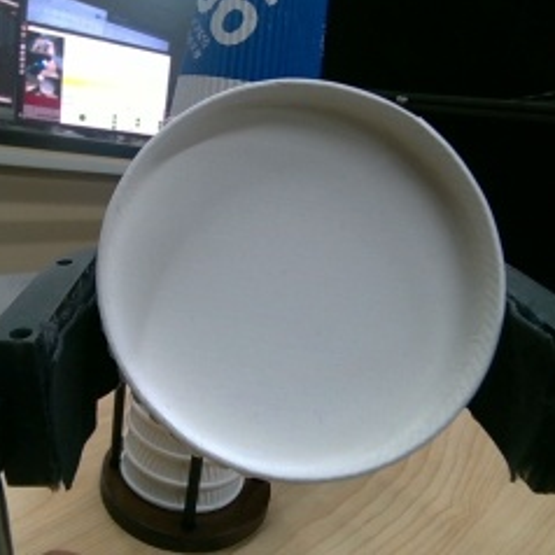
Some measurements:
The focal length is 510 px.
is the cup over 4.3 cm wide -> Yes.
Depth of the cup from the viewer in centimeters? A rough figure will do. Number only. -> 8
